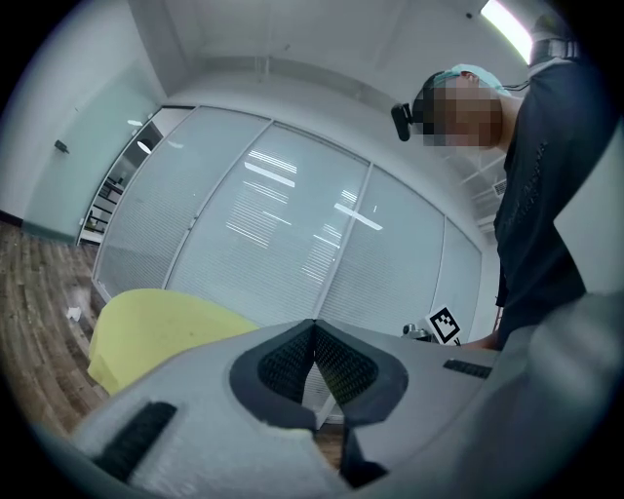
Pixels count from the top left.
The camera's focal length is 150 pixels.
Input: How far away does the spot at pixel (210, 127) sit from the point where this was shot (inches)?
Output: 42.7 in
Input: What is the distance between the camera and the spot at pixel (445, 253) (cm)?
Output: 127.3 cm
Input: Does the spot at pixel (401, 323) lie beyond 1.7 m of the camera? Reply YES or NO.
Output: NO
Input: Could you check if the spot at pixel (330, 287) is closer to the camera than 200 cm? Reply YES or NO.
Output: YES
